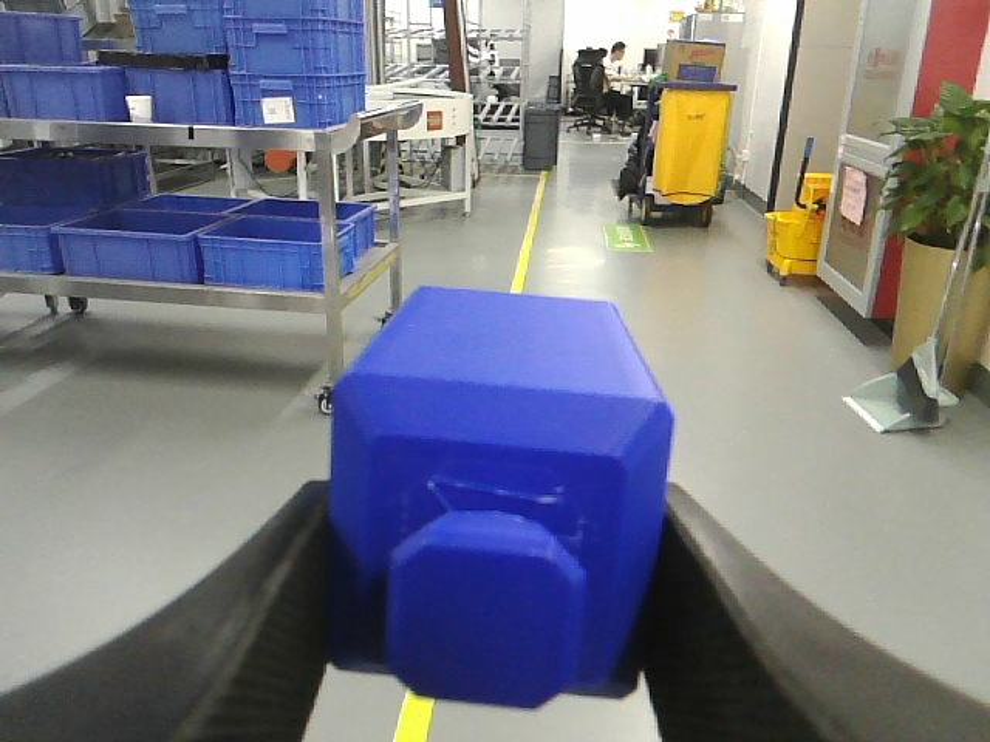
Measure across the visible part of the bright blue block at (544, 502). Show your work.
Physical size ≈ 4.7 cm
Edge pixels: (330, 483), (666, 514)
Size in pixels = √((666 - 330)² + (514 - 483)²) = 337 px
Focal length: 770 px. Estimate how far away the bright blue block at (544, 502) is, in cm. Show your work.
Distance = focal length · physical size / size in pixels = 770 · 4.7 / 337 = 10.7 cm
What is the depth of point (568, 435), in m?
0.099
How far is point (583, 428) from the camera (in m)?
0.099
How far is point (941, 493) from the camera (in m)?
2.111
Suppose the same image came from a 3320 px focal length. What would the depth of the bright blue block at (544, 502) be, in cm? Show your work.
Distance = focal length · physical size / size in pixels = 3320 · 4.7 / 337 = 46.3 cm
